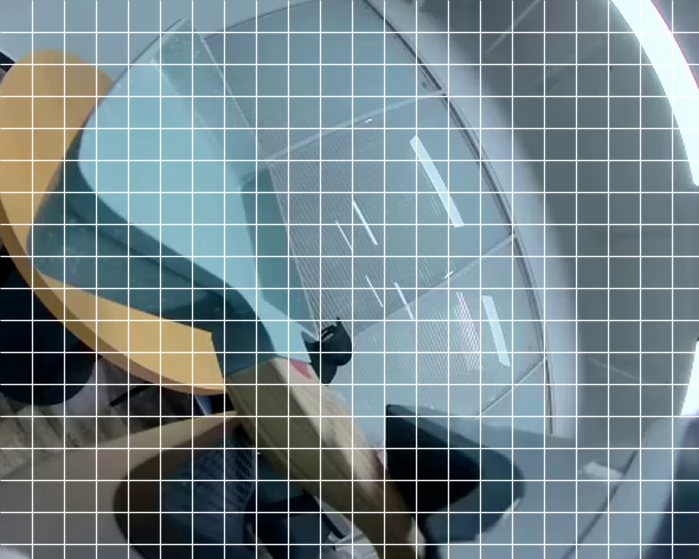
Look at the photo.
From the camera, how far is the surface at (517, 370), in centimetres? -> About 156 cm
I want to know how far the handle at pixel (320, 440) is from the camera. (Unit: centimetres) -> About 7 cm
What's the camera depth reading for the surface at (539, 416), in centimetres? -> About 166 cm
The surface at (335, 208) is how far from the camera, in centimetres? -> About 126 cm
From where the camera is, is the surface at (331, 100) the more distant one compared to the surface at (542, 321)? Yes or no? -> No
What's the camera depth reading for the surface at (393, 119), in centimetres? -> About 130 cm
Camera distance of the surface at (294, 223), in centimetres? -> About 122 cm
